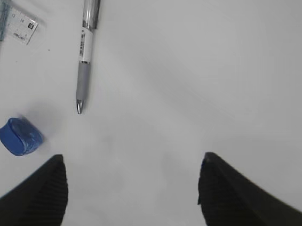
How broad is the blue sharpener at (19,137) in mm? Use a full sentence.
The physical width of the blue sharpener at (19,137) comes out to 39 millimeters.
